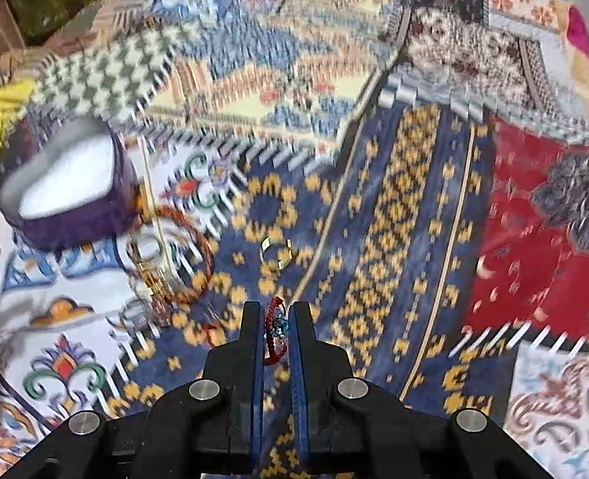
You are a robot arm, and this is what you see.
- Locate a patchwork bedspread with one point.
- (405, 195)
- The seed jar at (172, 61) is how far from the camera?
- no seed jar in view
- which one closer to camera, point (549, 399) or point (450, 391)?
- point (549, 399)
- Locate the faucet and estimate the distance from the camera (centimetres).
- not in frame
